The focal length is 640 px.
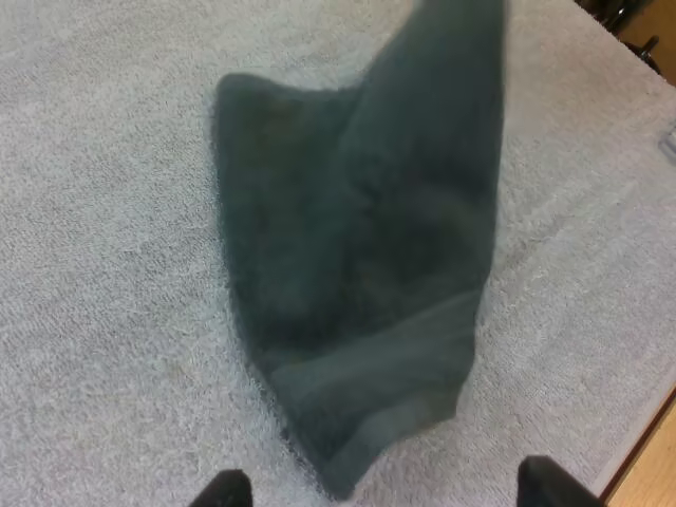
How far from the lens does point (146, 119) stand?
1.344ft

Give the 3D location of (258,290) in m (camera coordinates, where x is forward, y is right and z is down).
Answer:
(0.368, -0.053, 0.015)

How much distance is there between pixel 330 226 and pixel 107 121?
6.05 inches

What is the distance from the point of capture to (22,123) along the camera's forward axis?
393mm

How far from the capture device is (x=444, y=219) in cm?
41.6

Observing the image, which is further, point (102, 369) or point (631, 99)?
point (631, 99)

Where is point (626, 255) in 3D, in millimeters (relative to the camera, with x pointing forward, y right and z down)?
(427, 182, -7)

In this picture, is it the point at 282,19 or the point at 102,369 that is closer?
the point at 102,369

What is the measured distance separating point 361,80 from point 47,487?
32.0cm

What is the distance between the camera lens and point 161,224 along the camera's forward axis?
1.236ft

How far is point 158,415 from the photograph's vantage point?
325mm

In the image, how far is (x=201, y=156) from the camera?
40.4 cm

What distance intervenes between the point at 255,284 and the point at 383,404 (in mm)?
99

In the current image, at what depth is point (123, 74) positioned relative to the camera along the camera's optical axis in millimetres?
424

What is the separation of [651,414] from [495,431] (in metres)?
0.099

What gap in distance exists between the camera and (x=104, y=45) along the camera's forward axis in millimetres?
432

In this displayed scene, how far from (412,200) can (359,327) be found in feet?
0.324

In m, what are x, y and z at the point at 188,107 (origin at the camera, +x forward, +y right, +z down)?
(0.420, -0.105, -0.103)

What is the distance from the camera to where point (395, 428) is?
34.3 centimetres

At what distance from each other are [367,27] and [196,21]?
0.406ft

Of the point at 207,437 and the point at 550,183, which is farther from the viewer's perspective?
the point at 550,183
